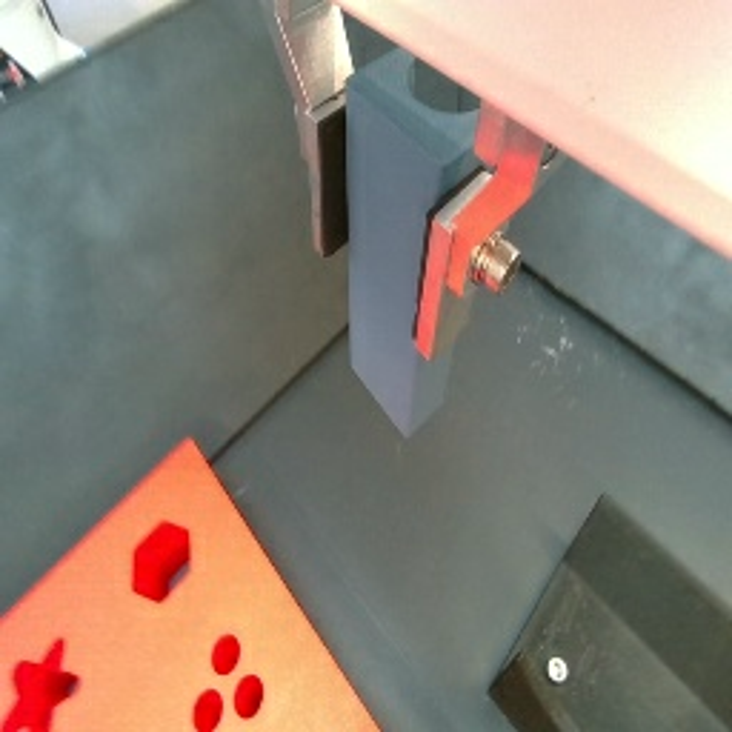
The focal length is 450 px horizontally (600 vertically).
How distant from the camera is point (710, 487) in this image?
0.30 meters

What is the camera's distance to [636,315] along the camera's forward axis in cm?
34.2

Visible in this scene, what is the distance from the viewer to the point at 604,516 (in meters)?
0.26

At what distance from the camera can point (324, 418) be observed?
0.34 m

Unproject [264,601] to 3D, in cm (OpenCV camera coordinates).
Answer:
(-4.9, 9.3, 23.7)

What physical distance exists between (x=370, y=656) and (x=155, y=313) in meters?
0.22

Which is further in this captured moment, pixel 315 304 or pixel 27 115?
pixel 315 304

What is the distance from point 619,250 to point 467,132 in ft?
0.96

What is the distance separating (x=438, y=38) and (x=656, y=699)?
11.25 inches

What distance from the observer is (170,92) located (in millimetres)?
303

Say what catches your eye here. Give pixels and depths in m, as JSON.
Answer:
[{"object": "block", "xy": [144, 616], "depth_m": 0.237}]

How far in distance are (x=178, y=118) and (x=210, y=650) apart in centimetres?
25.4

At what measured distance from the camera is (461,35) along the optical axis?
0.243 ft

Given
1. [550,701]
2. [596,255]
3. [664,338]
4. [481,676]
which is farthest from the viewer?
[596,255]

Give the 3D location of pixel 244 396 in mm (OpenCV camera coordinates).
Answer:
(-84, 15, 334)

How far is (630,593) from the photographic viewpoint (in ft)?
0.84

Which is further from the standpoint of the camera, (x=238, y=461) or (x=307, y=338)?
(x=307, y=338)

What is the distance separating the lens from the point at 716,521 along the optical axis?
0.29 meters
